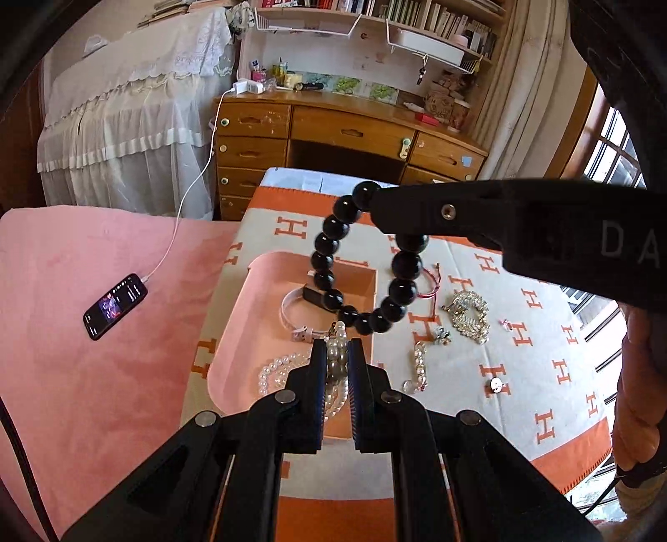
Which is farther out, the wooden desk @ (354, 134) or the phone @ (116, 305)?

wooden desk

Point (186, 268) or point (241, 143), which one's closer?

point (186, 268)

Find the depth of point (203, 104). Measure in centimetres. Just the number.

82.9

